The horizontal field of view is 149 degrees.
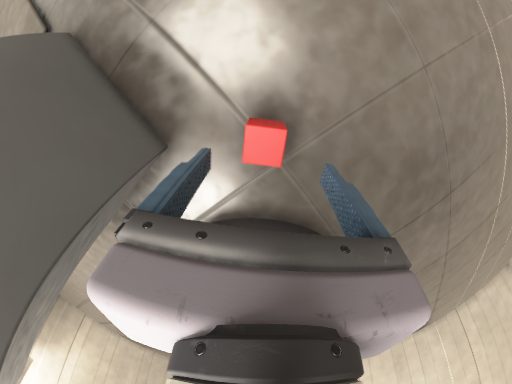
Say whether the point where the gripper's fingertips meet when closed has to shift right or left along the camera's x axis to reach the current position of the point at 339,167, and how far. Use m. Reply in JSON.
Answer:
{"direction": "right", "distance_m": 0.122}

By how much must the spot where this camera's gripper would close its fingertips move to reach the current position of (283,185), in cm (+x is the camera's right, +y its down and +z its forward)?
(3.2, 1.8, 11.2)

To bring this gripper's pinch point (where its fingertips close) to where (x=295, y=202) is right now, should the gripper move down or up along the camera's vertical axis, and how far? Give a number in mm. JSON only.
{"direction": "down", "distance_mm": 46}

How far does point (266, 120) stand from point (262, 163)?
0.202ft

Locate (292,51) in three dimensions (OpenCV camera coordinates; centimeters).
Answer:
(4.8, -18.4, 21.0)

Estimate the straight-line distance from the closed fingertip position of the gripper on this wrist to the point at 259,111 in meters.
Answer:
0.098

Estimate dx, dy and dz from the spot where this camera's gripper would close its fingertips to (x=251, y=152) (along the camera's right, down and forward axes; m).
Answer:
(-0.018, -0.020, 0.032)

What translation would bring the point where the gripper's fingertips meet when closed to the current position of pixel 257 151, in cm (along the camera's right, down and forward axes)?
(-1.0, -2.1, 3.1)

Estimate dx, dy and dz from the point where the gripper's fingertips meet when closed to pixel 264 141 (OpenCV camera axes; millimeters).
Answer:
(-2, -32, 24)

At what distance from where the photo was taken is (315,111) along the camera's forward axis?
0.827 feet

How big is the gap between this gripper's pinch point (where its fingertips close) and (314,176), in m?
0.129

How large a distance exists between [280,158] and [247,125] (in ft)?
0.189

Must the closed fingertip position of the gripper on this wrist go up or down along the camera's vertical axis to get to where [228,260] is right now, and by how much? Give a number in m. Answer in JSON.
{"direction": "down", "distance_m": 0.051}

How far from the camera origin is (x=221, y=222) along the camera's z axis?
14.02 inches

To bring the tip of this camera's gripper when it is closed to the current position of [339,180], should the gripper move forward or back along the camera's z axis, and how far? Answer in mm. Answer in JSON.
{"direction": "back", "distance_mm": 42}

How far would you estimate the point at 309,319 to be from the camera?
0.046m

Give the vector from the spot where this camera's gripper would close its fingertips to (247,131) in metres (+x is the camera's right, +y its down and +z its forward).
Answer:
(-0.022, -0.043, 0.018)

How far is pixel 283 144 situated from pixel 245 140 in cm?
4.6

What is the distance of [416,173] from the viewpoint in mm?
288

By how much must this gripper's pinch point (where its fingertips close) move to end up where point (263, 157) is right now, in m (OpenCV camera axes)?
(-0.003, -0.015, 0.035)
